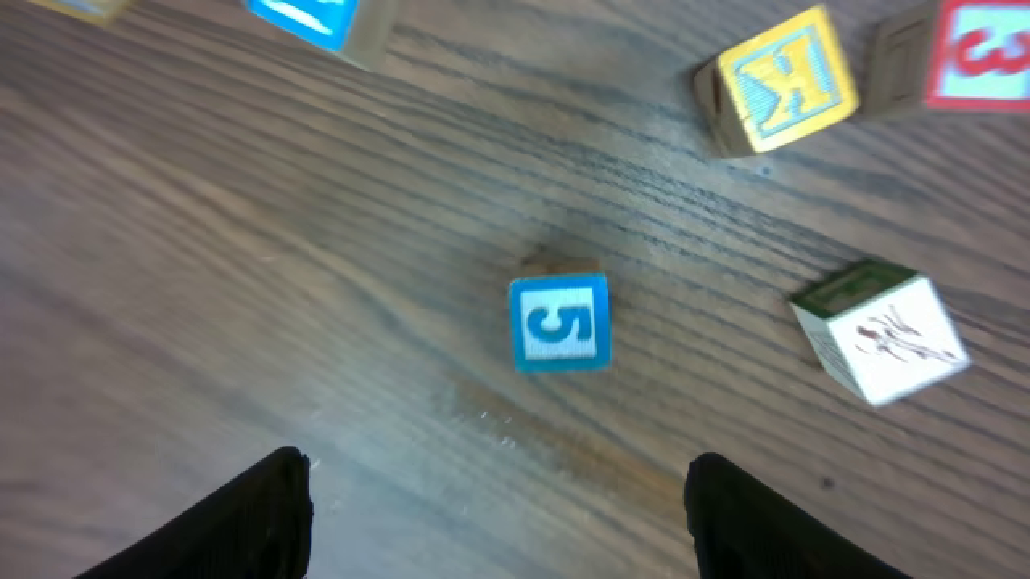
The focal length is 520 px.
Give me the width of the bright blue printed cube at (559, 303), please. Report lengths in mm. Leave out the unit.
30
